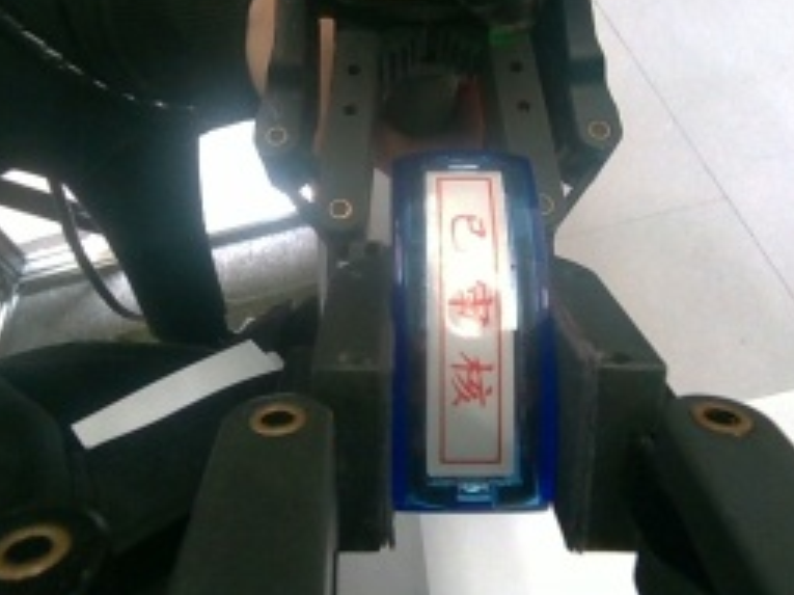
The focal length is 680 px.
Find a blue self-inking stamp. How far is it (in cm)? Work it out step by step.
Position in the image: (474, 328)
Opposite edges: (474, 154), (474, 509)
Size in pixels = 509 - 154 = 355 px
Physical size ~ 5.0 cm
Distance = focal length * physical size / size in pixels = 680 * 5.0 / 355 = 9.6 cm
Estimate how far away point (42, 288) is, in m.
1.511
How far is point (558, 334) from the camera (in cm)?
8.7
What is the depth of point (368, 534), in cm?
7.9
